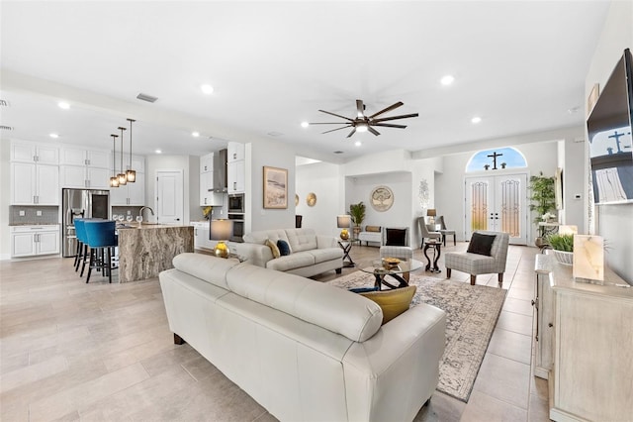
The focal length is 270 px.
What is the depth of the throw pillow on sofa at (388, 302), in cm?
147.9
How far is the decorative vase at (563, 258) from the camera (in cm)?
219.7
